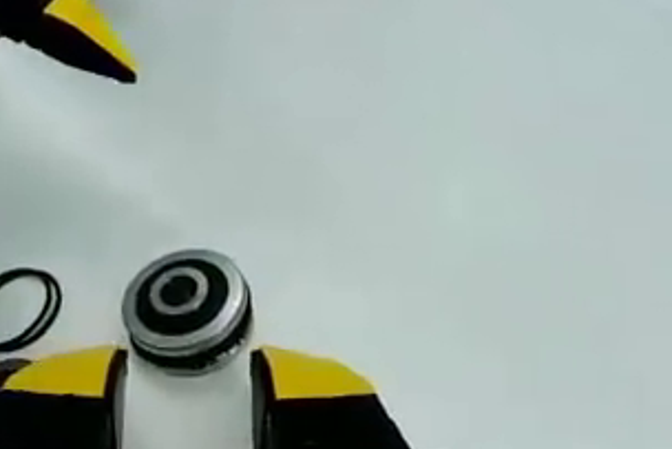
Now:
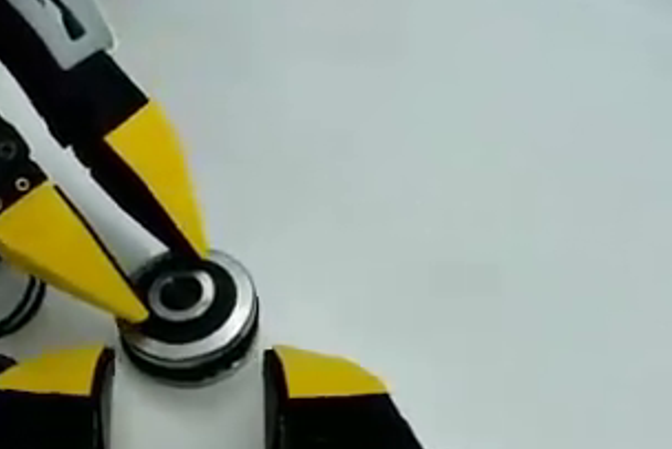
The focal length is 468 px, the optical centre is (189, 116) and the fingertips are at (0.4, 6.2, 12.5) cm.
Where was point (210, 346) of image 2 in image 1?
[207, 334]
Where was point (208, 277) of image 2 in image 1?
[202, 274]
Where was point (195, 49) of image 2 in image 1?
[188, 64]
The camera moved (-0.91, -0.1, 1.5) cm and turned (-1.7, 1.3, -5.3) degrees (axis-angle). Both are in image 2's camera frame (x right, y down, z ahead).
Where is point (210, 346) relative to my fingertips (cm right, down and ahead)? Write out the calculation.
In image 1: (207, 334)
Lens distortion: large, but it has little effect on this depth
With the camera's turn undone = (207, 334) rotated by (1.7, -1.3, 5.3) degrees = (177, 318)
Shift in x = 177 - 210 = -33 px
Pixels from centre = 177 - 189 = -12 px
Depth = (focal length * move right - pixels from centre * move ahead) / shift = (468 * (-0.91) - (-12) * 1.5) / (-33) = (-425.88 - (-18)) / (-33) = -407.88 / (-33) = 12.4 cm
Right of the camera ~ 0.6 cm
Down from the camera ~ 6.7 cm
Offset = (right, down, depth) - fingertips = (0.6, 6.7, 12.4) - (0.4, 6.2, 12.5) = (0.2, 0.5, -0.1) cm
Is that point where the fingertips would close? yes
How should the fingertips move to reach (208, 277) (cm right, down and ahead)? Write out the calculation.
In image 1: (202, 274)
Lens distortion: small
With the camera's turn undone = (202, 274) rotated by (1.7, -1.3, 5.3) degrees = (177, 259)
Shift in x = 177 - 208 = -31 px
Pixels from centre = 177 - 189 = -12 px
Depth = (focal length * move right - pixels from centre * move ahead) / shift = (468 * (-0.91) - (-12) * 1.5) / (-31) = (-425.88 - (-18)) / (-31) = -407.88 / (-31) = 13.2 cm
Right of the camera ~ 0.6 cm
Down from the camera ~ 4.7 cm
Offset = (right, down, depth) - fingertips = (0.6, 4.7, 13.2) - (0.4, 6.2, 12.5) = (0.2, -1.5, 0.7) cm
Is that point where the fingertips would close? maybe
